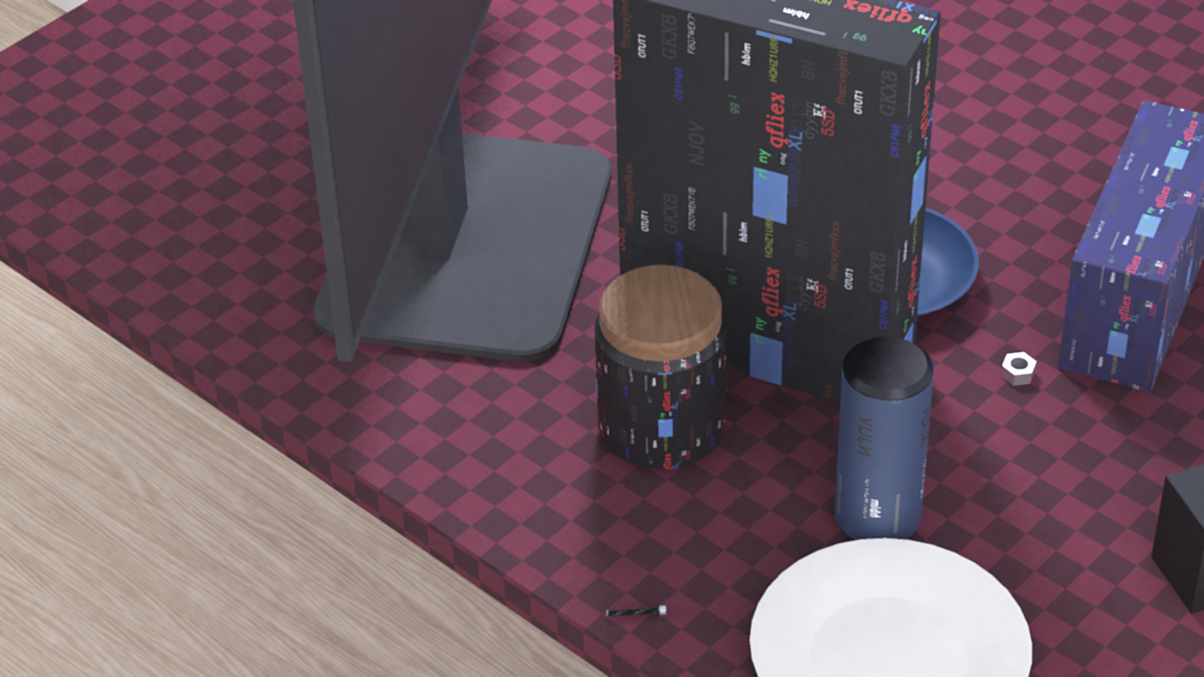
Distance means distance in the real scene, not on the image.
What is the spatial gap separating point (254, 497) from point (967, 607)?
1.36 metres

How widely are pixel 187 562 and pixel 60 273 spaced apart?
95.3 centimetres

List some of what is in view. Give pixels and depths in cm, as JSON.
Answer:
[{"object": "box", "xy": [780, 167], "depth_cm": 161.0}]

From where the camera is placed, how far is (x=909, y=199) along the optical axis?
1.61 meters

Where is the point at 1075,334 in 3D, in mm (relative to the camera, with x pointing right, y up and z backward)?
(305, 2, -1713)

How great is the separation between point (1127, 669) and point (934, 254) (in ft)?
1.22

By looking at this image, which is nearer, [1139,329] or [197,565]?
[1139,329]

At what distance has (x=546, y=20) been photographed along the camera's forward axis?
2032 mm

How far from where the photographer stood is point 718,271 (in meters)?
1.69

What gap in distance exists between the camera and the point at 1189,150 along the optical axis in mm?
1749

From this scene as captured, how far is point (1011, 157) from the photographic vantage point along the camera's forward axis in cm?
189.8

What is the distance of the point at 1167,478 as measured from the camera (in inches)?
61.67

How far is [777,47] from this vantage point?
155.0cm

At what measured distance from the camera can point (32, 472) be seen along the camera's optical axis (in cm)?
284.1

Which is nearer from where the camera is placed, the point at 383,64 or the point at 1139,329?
the point at 383,64

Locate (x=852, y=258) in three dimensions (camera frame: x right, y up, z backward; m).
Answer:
(0.154, 0.049, -1.632)

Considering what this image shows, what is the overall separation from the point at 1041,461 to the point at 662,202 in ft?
0.95

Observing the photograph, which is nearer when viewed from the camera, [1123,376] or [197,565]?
[1123,376]
